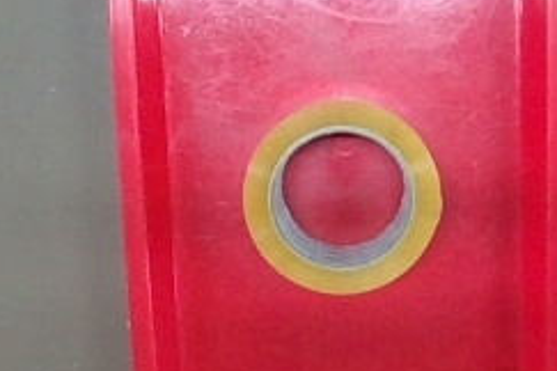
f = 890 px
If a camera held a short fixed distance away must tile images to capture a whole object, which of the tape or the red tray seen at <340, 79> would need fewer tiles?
the tape

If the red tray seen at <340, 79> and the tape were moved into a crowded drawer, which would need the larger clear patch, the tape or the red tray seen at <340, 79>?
the red tray

